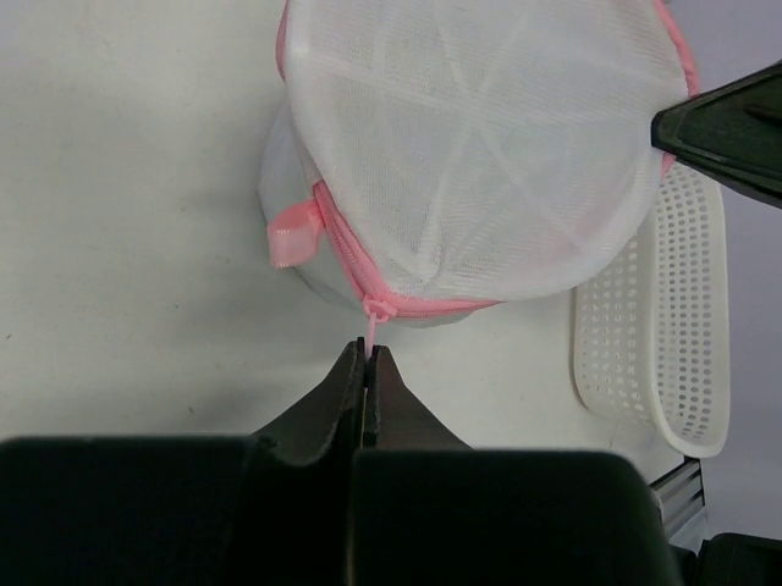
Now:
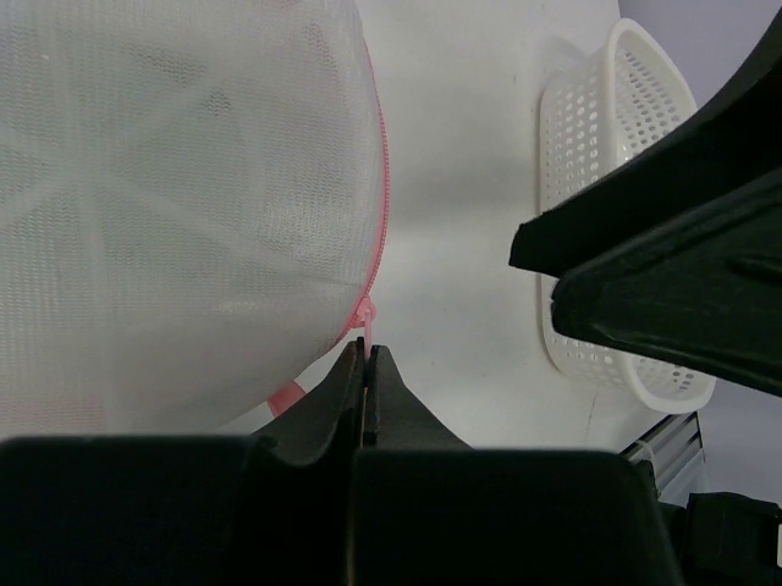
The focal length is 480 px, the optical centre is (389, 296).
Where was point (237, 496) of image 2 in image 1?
on the gripper
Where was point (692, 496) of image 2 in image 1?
[703, 541]
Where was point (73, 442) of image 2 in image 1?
on the gripper
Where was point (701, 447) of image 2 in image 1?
[704, 505]
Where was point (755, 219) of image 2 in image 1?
out of view
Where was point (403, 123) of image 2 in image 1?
hidden
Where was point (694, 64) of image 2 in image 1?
hidden
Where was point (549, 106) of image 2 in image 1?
hidden
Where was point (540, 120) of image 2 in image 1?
hidden
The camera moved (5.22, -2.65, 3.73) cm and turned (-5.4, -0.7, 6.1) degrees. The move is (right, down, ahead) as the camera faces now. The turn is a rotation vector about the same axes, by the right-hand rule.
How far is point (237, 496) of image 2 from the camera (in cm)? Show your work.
In image 1: it moves with the camera, so can't triangulate
Depth by eye ≈ 3.5 cm
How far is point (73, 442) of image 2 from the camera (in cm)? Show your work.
In image 1: it moves with the camera, so can't triangulate
Depth by eye ≈ 3.4 cm
